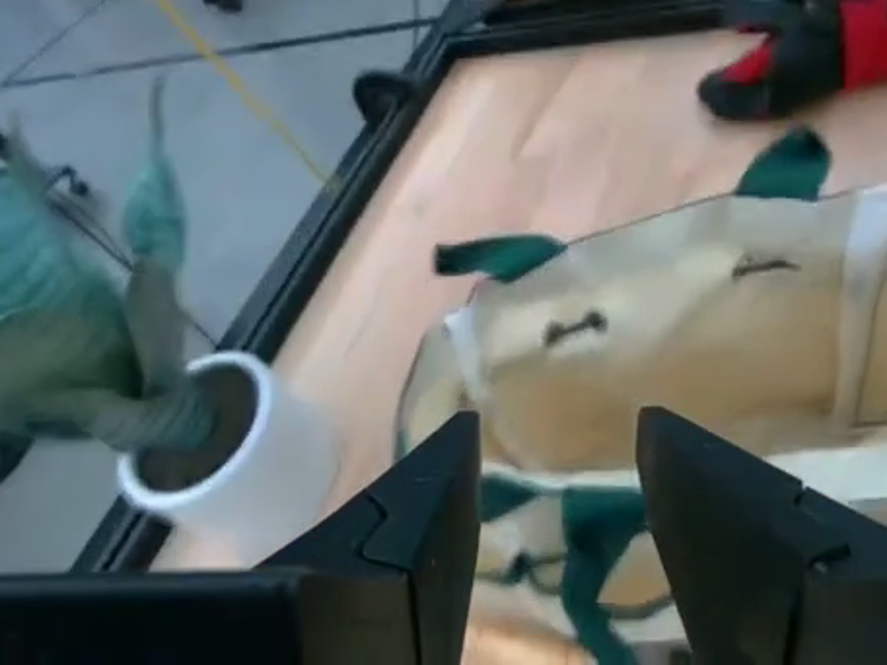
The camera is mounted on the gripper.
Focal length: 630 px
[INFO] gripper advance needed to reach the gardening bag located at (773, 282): 4.6 inches
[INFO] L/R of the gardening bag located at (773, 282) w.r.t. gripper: Right
